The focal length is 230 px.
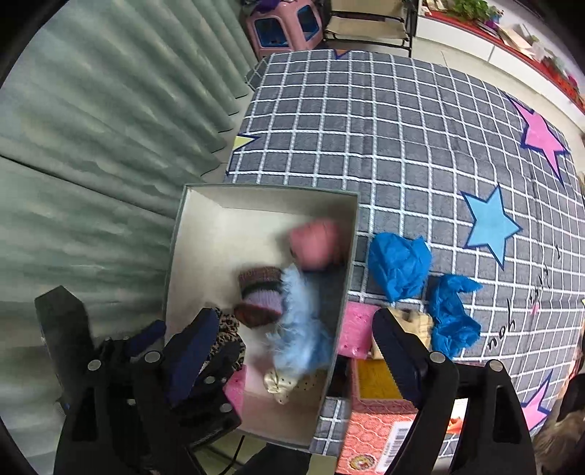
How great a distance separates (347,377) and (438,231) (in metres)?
0.224

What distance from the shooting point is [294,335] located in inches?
8.73

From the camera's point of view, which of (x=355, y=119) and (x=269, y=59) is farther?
(x=269, y=59)

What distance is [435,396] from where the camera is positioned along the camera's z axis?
0.165 ft

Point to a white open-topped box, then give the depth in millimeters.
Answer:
[175,256], 242 millimeters

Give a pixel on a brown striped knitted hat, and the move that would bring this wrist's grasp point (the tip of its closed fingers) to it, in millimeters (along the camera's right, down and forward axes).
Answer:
(259, 296), offset (-41, 18, 124)

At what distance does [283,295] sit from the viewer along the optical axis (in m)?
0.252

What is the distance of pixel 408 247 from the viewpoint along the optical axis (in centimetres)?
23.0

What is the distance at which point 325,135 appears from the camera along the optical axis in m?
0.313

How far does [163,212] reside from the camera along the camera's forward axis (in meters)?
0.746

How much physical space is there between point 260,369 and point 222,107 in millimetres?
1114

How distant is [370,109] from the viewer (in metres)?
0.301

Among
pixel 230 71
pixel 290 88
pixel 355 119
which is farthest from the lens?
pixel 230 71

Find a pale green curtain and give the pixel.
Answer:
[91, 146]

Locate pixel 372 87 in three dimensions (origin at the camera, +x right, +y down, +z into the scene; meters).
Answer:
(0.137, -0.284, 0.304)

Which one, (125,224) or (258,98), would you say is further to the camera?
(125,224)

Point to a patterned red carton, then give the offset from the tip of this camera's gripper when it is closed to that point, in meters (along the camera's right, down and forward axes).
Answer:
(373,431), offset (0.058, 0.101, -0.008)

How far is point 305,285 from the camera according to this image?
0.257 metres

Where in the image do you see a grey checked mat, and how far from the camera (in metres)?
(402,146), 0.282 metres

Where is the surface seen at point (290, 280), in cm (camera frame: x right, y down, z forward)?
(-0.5, 3.6, 25.8)

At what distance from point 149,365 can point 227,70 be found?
1217 millimetres

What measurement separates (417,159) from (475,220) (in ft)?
0.411
